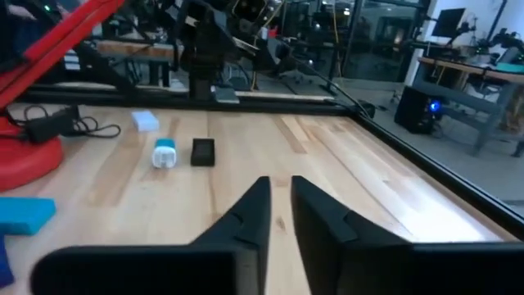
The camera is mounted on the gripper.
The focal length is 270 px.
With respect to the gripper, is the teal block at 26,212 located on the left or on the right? left
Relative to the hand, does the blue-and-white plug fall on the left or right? left
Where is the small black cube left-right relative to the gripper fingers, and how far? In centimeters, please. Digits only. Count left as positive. +9.6
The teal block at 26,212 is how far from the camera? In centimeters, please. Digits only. 24.1
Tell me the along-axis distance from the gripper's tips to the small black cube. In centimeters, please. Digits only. 26.4
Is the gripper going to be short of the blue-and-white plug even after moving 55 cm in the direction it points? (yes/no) No.
